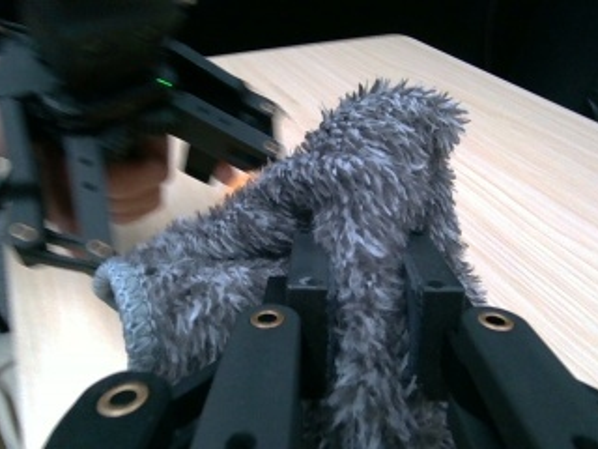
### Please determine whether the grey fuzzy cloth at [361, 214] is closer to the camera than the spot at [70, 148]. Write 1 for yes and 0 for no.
1

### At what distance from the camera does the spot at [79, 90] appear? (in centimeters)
About 15.0 centimeters.

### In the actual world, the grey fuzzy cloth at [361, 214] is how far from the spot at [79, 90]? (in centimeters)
About 12.3 centimeters.

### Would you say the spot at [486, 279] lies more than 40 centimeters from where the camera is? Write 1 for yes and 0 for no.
0

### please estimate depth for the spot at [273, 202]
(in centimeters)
About 9.7 centimeters.

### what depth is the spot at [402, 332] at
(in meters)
About 0.079 meters.

